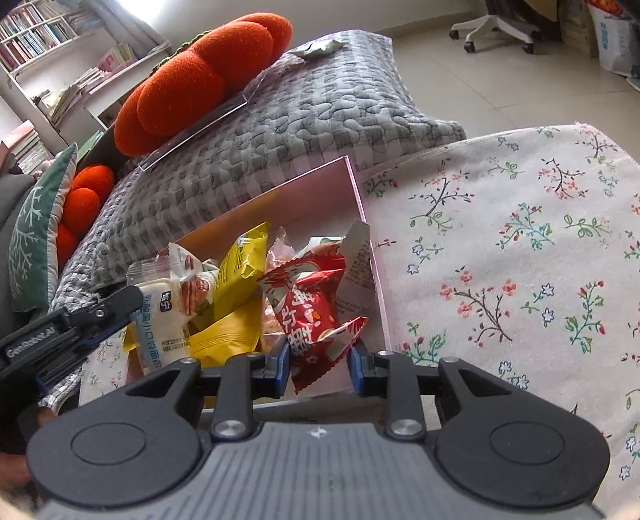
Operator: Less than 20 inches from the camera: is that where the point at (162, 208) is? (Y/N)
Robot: Y
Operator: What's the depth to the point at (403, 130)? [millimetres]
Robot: Close to 256 millimetres.
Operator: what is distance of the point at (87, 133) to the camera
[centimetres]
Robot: The depth is 93.7 centimetres.
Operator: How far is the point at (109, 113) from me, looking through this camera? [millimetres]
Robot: 1207 millimetres or so.
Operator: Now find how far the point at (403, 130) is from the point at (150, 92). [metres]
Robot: 0.347 metres or so.
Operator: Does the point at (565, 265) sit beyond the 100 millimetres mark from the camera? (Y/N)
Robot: Y
